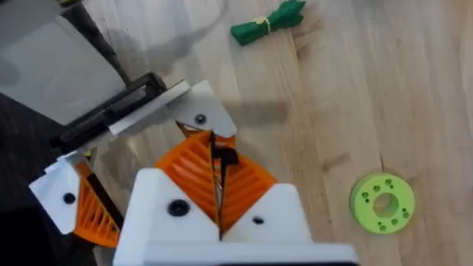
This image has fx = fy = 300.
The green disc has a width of 4 inches.
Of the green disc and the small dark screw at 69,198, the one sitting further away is the green disc.
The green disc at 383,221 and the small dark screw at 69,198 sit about 16 inches from each other.
